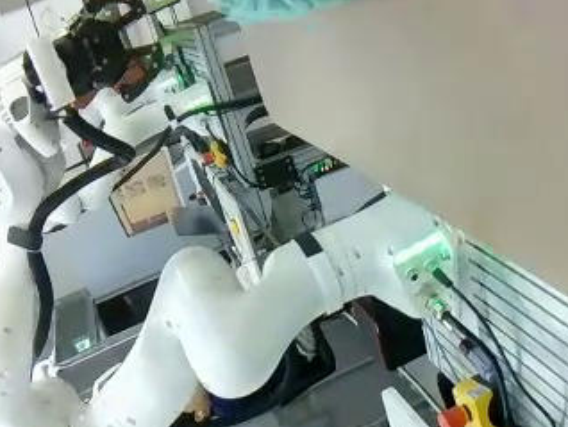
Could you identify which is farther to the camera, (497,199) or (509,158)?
(497,199)

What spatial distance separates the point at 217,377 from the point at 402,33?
1.660 feet

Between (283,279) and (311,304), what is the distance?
52 mm

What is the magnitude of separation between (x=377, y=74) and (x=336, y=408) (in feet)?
13.004

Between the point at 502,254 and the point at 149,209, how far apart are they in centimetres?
285.0

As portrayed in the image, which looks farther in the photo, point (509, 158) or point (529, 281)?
point (529, 281)

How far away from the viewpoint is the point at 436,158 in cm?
52.3

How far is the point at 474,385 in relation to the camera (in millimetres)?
921

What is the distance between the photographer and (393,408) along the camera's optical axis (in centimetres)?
114.9

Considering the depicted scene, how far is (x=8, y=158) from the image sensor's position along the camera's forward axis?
0.724 m

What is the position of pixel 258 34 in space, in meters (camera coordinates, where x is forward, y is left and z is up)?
(0.894, 0.040, 0.253)

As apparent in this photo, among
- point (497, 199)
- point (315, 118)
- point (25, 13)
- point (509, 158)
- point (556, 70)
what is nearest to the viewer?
point (556, 70)

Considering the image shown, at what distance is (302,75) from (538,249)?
43.3 cm

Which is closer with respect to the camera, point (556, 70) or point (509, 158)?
point (556, 70)

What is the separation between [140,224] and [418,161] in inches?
109.61

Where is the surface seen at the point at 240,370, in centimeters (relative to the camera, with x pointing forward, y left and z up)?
(81.0, 5.8, -20.0)

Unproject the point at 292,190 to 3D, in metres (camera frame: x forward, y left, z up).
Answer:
(2.520, -0.030, 0.091)

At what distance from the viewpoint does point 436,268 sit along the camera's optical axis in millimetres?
868

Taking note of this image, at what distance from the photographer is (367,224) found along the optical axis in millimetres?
889

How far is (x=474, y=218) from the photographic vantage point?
0.499 m

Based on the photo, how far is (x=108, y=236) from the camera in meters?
5.353

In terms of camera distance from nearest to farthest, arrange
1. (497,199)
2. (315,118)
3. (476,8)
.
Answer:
(476,8) < (497,199) < (315,118)

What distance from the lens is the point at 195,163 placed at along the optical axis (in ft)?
9.615
